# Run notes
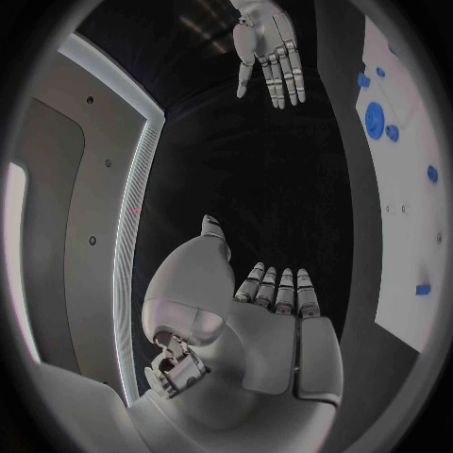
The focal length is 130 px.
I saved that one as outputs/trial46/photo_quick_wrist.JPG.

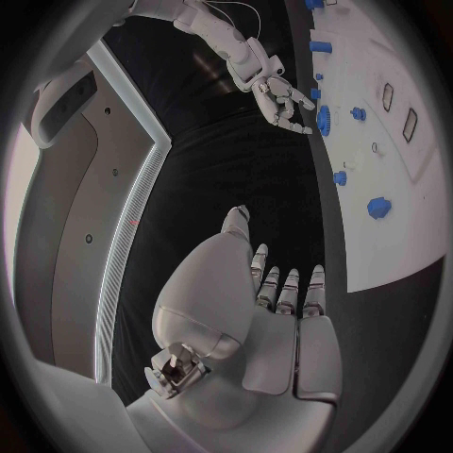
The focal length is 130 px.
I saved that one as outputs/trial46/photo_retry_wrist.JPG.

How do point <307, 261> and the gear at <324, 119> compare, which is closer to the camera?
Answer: gear at <324, 119>
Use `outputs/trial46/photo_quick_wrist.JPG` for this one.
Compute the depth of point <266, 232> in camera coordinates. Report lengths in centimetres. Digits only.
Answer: 56.2
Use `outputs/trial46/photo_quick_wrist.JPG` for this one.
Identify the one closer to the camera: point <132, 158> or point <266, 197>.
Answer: point <266, 197>
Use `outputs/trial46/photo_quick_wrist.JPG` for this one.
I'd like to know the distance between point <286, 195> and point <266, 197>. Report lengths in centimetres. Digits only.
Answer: 9.4
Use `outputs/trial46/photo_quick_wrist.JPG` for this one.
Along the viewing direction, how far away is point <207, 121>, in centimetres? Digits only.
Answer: 92.4
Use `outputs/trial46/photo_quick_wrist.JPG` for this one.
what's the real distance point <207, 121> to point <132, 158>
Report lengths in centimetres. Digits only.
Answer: 96.4
